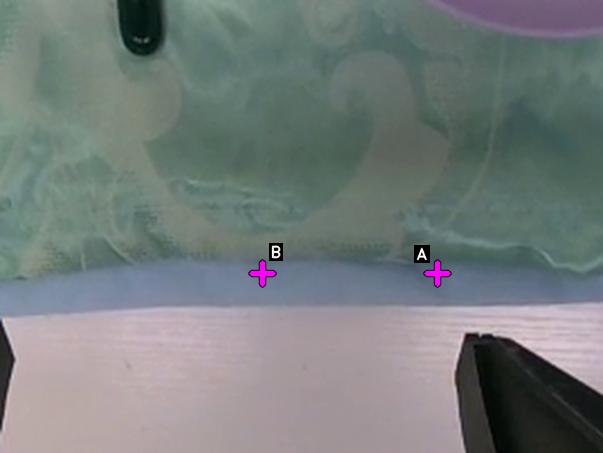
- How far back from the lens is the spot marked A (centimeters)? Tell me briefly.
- It's roughly 36.1 cm from the lens.
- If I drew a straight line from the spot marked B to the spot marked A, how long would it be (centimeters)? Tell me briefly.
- About 7.1 cm apart.
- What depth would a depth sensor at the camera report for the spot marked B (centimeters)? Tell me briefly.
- Around 35.5 cm.
